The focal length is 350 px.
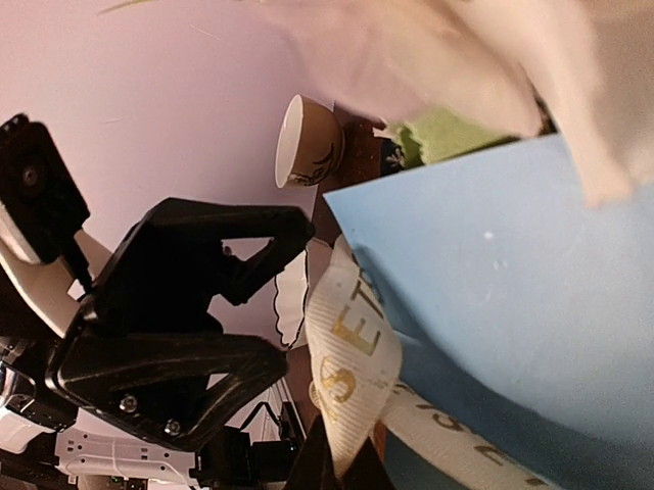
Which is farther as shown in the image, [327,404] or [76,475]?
[76,475]

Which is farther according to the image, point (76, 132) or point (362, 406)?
point (76, 132)

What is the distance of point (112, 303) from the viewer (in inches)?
4.76

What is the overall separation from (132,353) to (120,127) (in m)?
0.465

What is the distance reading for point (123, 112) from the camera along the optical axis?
42.2 centimetres

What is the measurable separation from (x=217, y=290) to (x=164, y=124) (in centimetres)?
38.5

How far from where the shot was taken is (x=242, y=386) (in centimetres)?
10.0

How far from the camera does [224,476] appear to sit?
0.347 meters

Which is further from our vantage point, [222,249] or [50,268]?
[222,249]

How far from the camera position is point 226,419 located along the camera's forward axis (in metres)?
0.112

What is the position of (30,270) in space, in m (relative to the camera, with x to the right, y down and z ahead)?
(-0.134, 0.012, 0.113)

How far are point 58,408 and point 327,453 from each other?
223 millimetres

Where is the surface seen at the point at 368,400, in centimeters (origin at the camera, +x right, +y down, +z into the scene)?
(0.9, 3.7, 7.6)

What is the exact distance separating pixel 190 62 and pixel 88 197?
0.841ft

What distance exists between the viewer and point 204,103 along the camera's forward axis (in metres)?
0.459

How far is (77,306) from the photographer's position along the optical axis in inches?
4.86

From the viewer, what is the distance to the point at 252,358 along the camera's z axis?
3.58 inches
